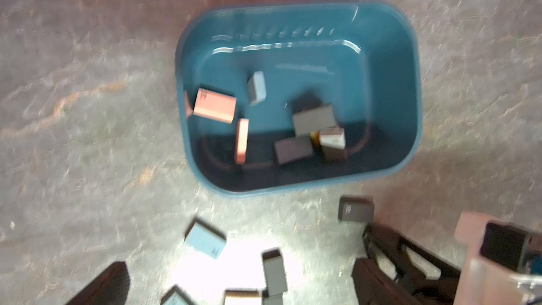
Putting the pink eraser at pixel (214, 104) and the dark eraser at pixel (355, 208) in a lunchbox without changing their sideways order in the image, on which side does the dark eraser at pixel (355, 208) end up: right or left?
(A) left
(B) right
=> B
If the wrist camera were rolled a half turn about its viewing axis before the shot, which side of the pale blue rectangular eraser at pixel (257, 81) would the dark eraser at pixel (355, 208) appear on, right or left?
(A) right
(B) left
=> B
